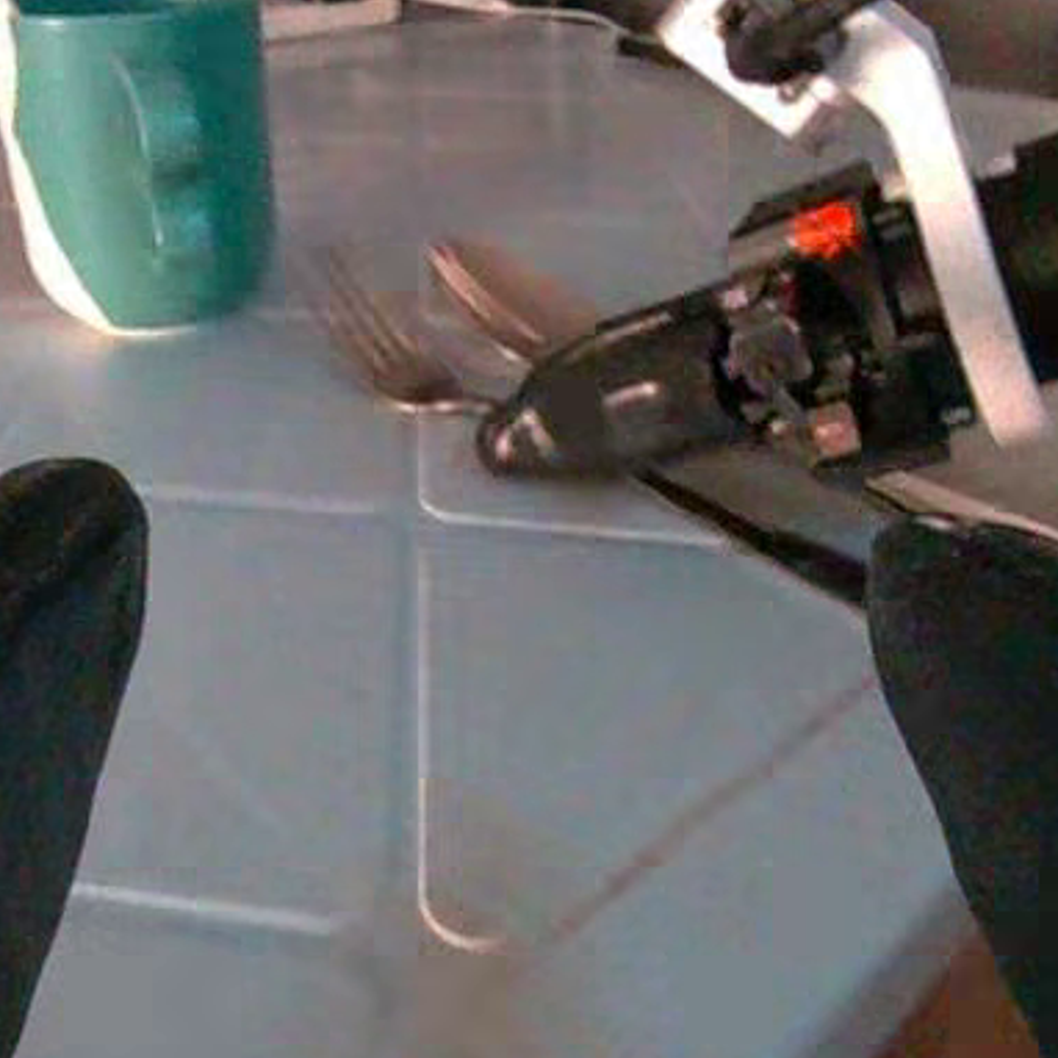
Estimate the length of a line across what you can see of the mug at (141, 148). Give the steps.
Real size ≈ 7.2 cm
Opposite edges: (6, 157), (266, 140)
Apparent size = √((266 - 6)² + (157 - 140)²) = 261 px
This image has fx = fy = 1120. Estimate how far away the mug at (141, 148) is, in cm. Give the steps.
Distance from the camera = focal length · real size / apparent size = 1120 · 7.2 / 261 = 30.9 cm
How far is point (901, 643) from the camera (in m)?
0.095
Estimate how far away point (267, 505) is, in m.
0.256
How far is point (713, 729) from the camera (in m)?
0.193
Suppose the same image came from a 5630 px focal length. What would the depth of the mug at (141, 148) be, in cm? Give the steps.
Distance from the camera = focal length · real size / apparent size = 5630 · 7.2 / 261 = 155.3 cm
